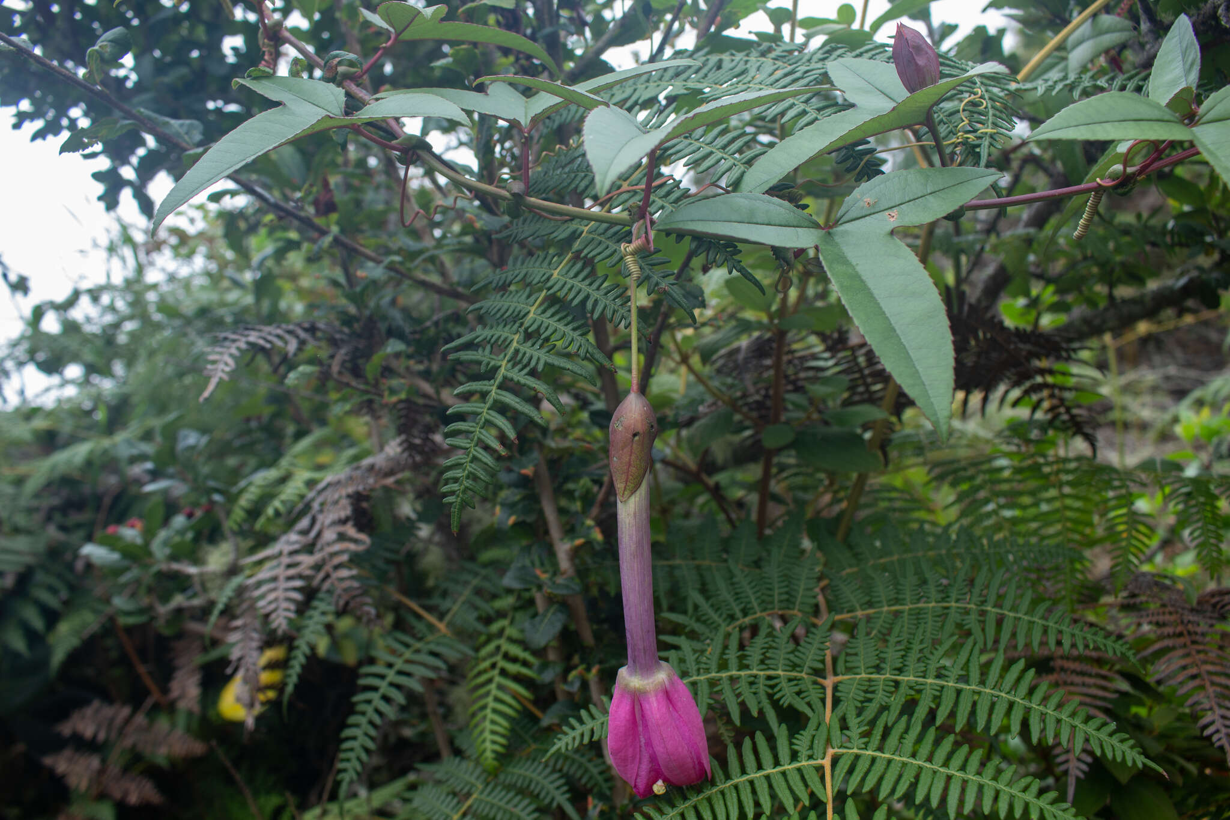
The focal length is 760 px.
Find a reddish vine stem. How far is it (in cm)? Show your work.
Pixel: (1072, 190)
Edges: (967, 209), (1198, 152)
Size in pixels = sqrt((1198 - 967)^2 + (209 - 152)^2) = 238 px
Real size ≈ 8.1 cm
Distance from the camera = focal length * real size / size in pixels = 760 * 8.1 / 238 = 25.9 cm
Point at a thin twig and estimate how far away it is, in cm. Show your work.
Pixel: (561, 547)
Edges: (539, 446), (588, 646)
Size in pixels = sqrt((588 - 539)^2 + (646 - 446)^2) = 206 px
Real size ≈ 10.4 cm
Distance from the camera = focal length * real size / size in pixels = 760 * 10.4 / 206 = 38.4 cm
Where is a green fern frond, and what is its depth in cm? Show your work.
Pixel: (968, 692)
Edges: (840, 658), (1148, 761)
Size in pixels = sqrt((1148 - 840)^2 + (761 - 658)^2) = 325 px
Real size ≈ 12.7 cm
Distance from the camera = focal length * real size / size in pixels = 760 * 12.7 / 325 = 29.7 cm
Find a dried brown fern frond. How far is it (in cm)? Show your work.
Pixel: (327, 540)
Edges: (268, 621), (401, 437)
Size in pixels = sqrt((401 - 268)^2 + (621 - 437)^2) = 227 px
Real size ≈ 12.9 cm
Distance from the camera = focal length * real size / size in pixels = 760 * 12.9 / 227 = 43.2 cm
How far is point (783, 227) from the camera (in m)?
0.251
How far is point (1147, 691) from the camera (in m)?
0.375
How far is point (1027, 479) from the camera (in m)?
0.464
